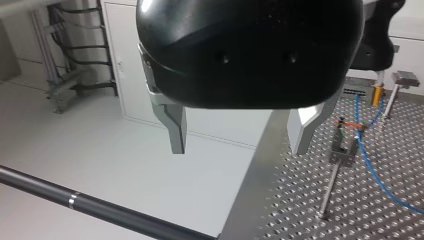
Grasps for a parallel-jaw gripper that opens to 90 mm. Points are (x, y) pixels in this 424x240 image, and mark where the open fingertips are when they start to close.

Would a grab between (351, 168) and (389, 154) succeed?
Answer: No

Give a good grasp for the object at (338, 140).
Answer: [[315, 140], [378, 142]]

